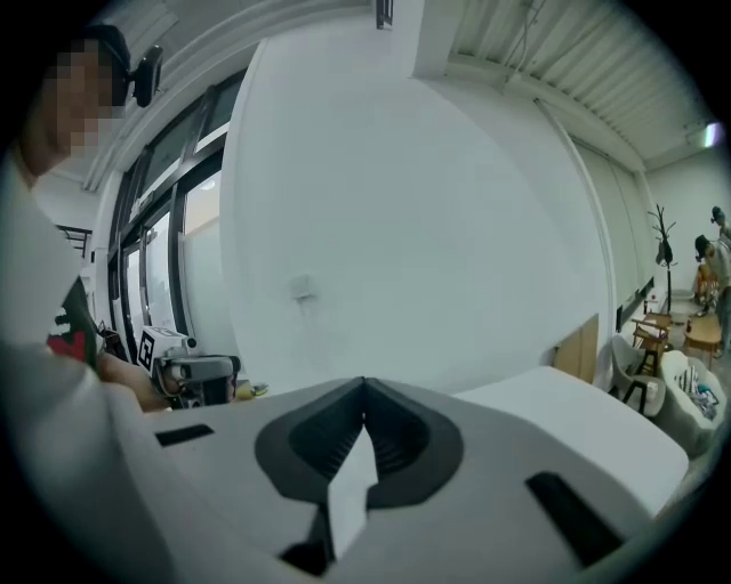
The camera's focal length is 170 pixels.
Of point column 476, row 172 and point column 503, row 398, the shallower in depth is point column 503, row 398.
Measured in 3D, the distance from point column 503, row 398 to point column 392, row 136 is 44 in.
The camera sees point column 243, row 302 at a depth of 25 in.
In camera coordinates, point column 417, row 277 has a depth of 25 in.
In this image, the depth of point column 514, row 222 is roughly 24 in.
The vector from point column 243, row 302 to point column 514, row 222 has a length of 49 in.
